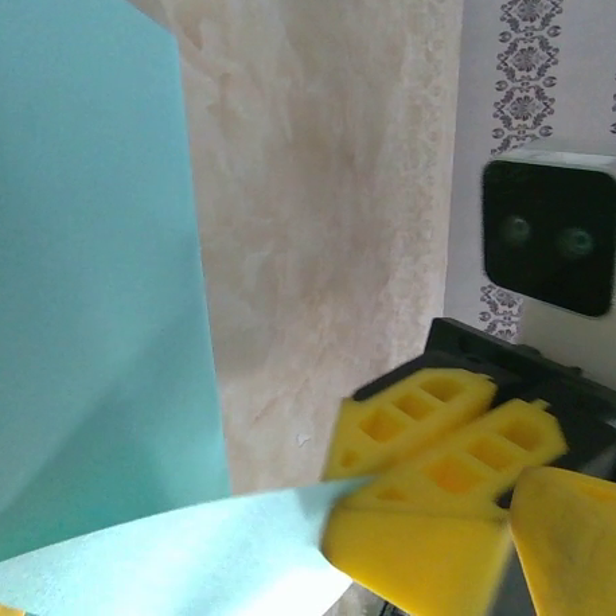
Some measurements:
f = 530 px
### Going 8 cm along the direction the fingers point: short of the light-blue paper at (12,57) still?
Nope

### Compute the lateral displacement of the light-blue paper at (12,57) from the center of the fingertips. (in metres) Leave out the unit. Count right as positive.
-0.053

